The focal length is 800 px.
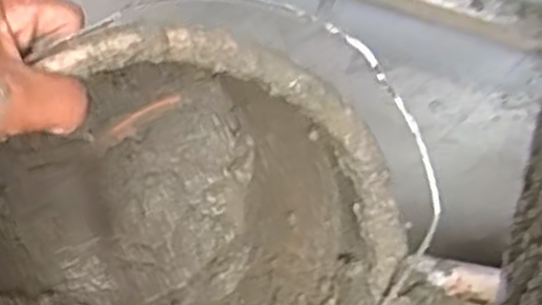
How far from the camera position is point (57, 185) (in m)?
0.542

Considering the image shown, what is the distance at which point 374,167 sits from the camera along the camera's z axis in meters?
0.403

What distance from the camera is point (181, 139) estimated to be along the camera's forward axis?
0.568 m

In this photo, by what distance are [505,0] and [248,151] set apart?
2.216ft

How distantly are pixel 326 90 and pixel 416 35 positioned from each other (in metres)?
0.935

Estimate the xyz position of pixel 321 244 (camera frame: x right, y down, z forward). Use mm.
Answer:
(31, 56, 490)

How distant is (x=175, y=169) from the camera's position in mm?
575

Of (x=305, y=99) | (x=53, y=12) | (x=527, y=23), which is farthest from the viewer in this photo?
(x=527, y=23)

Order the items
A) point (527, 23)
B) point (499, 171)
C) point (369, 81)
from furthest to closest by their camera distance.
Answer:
point (499, 171)
point (369, 81)
point (527, 23)

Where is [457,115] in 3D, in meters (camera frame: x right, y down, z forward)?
(0.352, -0.070, 1.546)

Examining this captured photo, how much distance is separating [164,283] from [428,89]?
1.010 m

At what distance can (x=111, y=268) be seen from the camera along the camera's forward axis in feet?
1.865

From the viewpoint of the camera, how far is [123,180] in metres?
0.558

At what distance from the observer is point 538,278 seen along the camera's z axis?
0.870m

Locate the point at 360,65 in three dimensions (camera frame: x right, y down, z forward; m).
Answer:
(0.165, -0.160, 1.499)

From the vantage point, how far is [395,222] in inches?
16.57

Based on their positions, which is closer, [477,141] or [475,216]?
[477,141]

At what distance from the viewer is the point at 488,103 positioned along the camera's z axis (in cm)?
146.8

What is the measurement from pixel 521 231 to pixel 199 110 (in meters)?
0.539

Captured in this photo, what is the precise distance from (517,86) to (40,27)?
1157 mm

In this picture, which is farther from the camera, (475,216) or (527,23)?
(475,216)

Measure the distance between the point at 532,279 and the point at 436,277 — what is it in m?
0.407

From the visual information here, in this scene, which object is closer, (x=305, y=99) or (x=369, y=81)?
(x=305, y=99)
